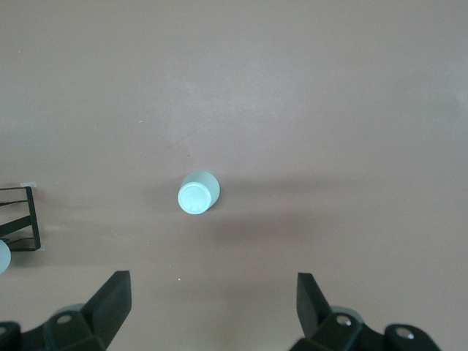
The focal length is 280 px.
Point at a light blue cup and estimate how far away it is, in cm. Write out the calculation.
Pixel: (199, 193)
Opposite edges: (184, 178), (211, 205)
Size in the image = sqrt((211 - 184)**2 + (205 - 178)**2) = 38 px
Actual size ~ 6.9 cm
Distance = focal length * actual size / size in the image = 280 * 6.9 / 38 = 50.8 cm
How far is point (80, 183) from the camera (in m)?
0.560
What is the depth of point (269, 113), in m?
0.535
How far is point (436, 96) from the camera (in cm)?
52.5
